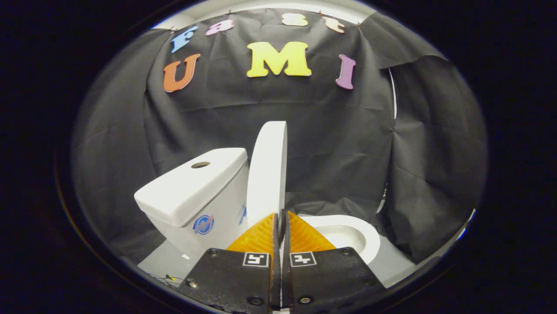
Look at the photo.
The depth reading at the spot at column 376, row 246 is 303 millimeters.
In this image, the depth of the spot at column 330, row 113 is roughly 868 millimeters.
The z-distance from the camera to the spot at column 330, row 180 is 1095 millimeters.
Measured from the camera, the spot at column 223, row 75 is 701 millimeters away.
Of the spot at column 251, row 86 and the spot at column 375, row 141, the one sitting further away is the spot at column 375, row 141.
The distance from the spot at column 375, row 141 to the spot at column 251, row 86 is 992 millimeters.
